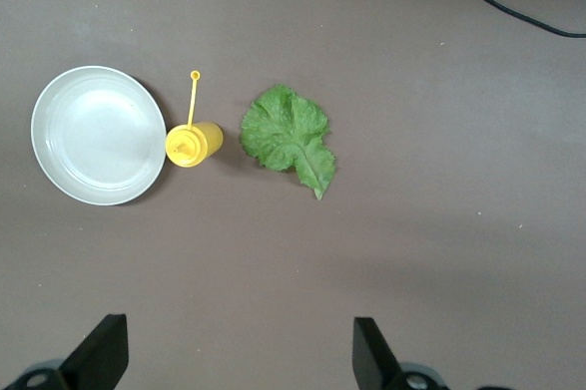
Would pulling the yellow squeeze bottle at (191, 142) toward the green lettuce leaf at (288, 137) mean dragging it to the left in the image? No
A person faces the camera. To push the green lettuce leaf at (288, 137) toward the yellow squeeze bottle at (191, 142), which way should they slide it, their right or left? Right
